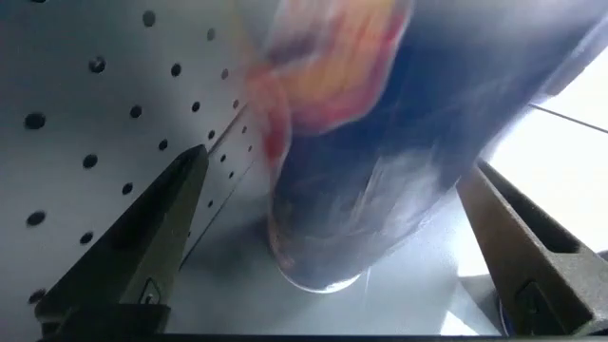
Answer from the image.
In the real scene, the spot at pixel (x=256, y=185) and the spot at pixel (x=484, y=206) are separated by 0.154 m, point to point.
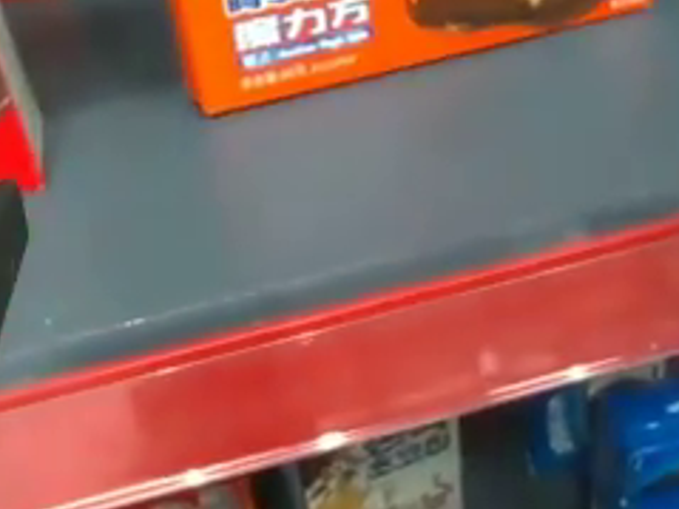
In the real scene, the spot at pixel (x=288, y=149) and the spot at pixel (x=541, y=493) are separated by 0.447 m, point to point.
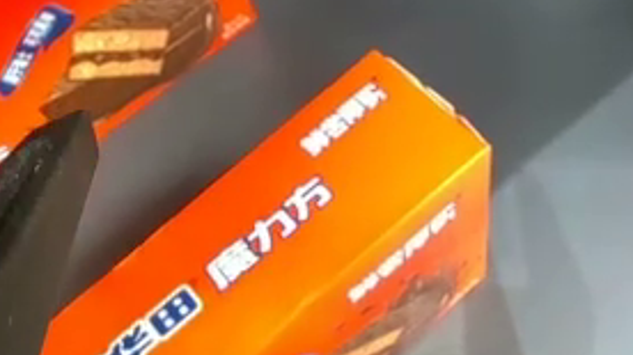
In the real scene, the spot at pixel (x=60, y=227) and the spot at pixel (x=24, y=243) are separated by 0.013 m, point to point.
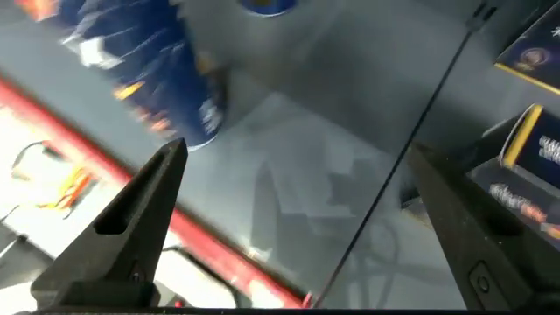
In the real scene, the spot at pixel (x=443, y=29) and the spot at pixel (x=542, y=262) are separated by 0.280 m, point to point.
